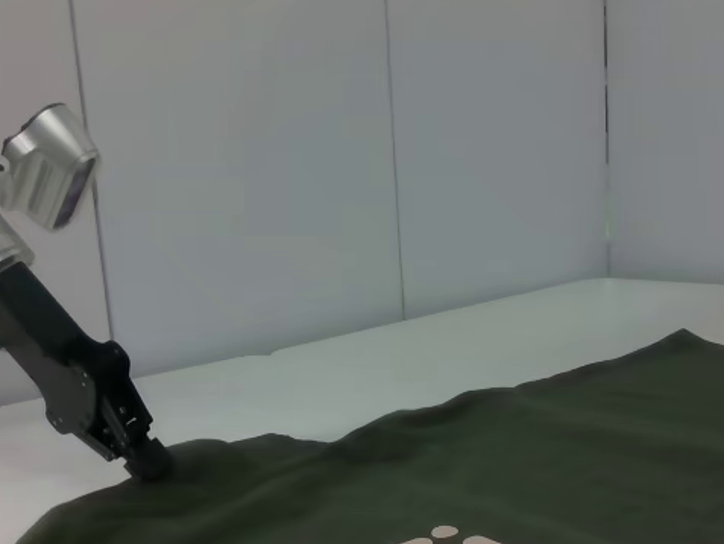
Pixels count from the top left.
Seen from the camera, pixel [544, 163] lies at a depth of 1293 mm.
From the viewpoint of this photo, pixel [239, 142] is 1005 mm away.
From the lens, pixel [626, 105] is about 1323 mm away.
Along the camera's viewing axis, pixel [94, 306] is 911 mm out.
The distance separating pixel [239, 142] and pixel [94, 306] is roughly 238 mm.
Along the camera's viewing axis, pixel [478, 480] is 543 mm out.
